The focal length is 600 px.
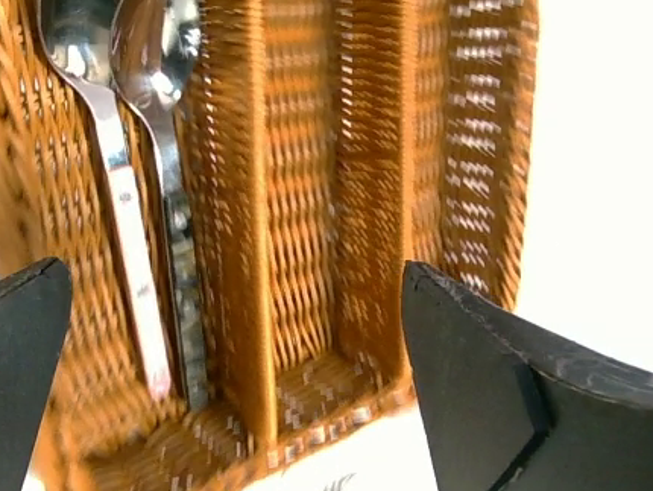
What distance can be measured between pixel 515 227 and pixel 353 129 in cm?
12.4

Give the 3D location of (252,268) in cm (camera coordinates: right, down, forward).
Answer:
(-3.2, 1.0, 25.7)

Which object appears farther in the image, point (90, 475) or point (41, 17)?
point (90, 475)

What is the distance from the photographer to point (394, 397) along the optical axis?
338 mm

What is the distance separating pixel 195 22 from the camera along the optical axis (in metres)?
0.230

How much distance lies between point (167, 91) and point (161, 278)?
92 mm

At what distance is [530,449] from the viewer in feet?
0.274

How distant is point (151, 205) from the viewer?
0.267 m

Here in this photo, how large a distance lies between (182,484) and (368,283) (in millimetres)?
140

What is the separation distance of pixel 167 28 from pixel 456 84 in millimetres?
205

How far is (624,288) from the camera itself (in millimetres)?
652

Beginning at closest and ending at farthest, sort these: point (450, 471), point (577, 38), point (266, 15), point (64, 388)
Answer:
point (450, 471) → point (64, 388) → point (266, 15) → point (577, 38)

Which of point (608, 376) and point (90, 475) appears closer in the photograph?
point (608, 376)

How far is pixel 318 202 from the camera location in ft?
1.092

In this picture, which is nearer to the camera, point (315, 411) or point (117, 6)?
point (117, 6)

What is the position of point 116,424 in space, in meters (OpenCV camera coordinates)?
(-0.103, 0.088, 0.286)

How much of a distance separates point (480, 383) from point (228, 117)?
0.582 feet

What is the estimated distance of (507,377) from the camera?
90 mm

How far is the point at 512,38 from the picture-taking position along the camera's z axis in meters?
0.338

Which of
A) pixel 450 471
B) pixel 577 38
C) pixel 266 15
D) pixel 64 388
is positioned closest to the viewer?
pixel 450 471

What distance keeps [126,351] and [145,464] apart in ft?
0.173

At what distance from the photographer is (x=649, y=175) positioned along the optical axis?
0.595m

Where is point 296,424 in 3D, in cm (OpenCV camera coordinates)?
(-1.6, 9.1, 30.9)
